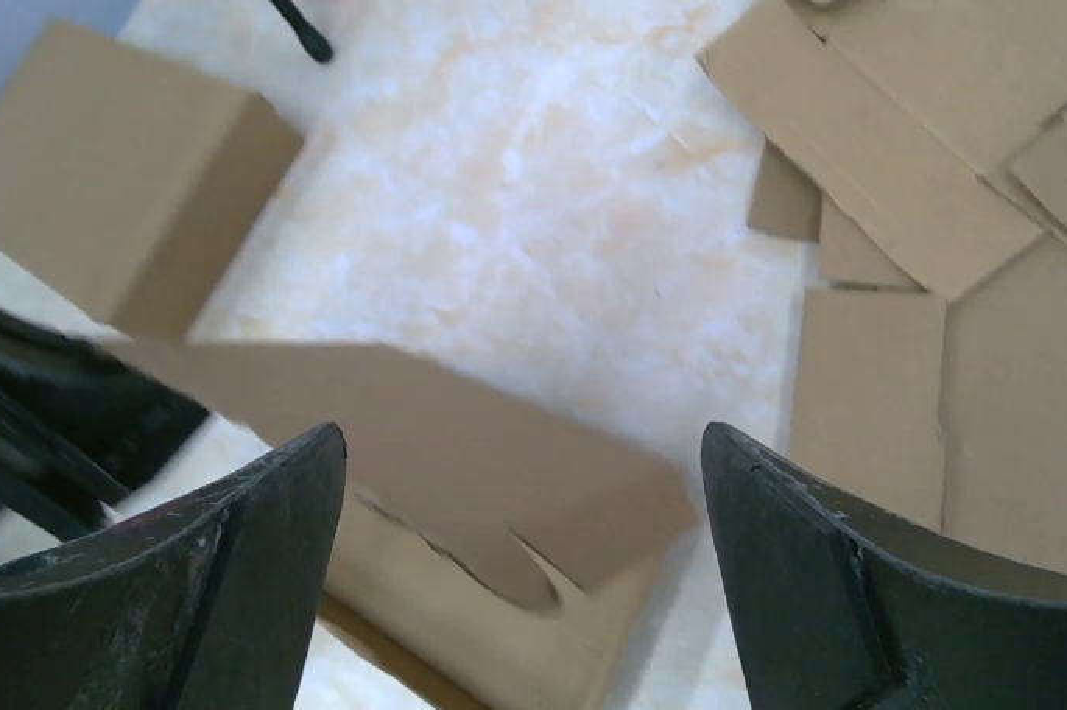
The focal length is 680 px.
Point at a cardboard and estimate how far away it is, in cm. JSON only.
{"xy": [125, 158], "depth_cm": 47.1}
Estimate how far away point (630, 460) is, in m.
0.337
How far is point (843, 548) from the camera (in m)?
0.081
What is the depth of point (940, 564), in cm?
7.3
